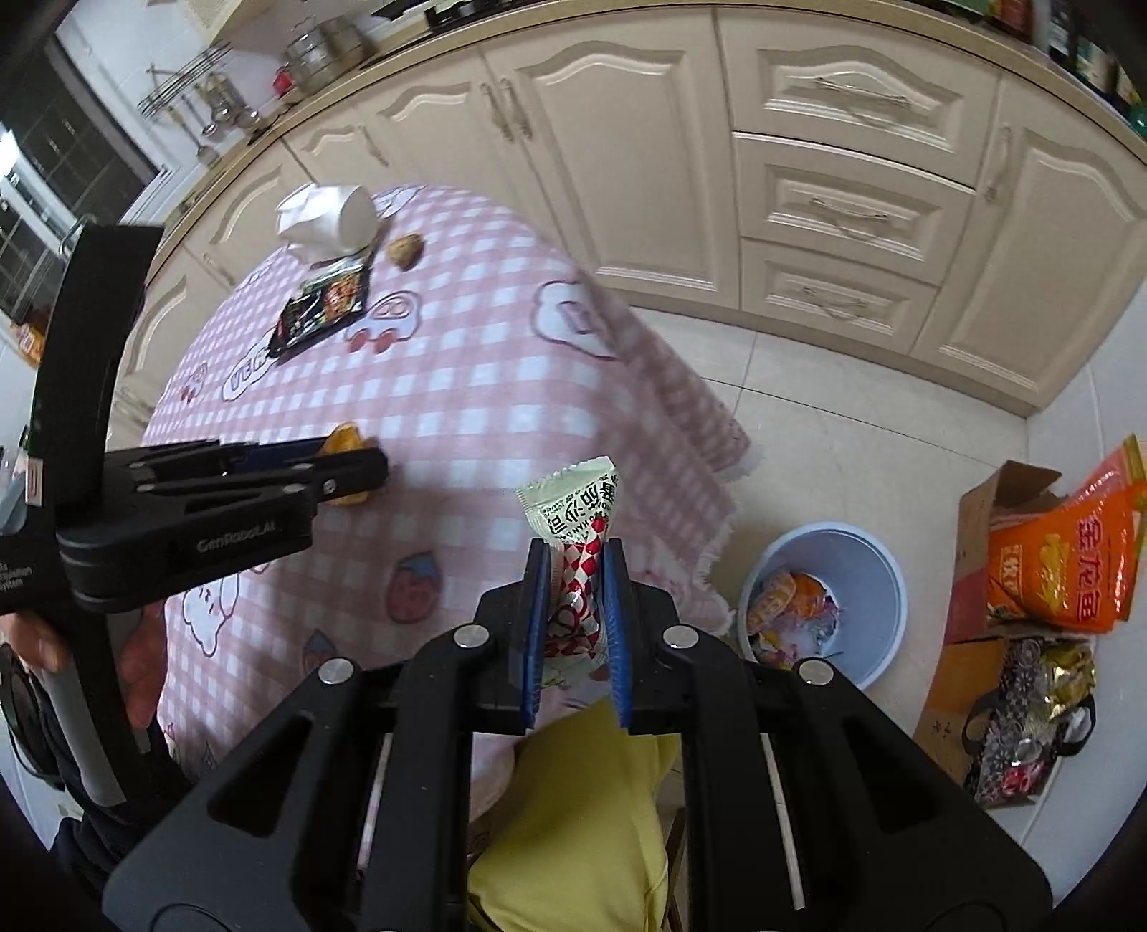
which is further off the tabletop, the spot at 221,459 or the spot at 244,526 The spot at 244,526 is higher.
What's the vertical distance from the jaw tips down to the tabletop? The drop is 1.9 centimetres.
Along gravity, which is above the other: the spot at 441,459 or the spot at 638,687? It's the spot at 638,687.
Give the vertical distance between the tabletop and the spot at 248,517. It's 8.2 centimetres up.
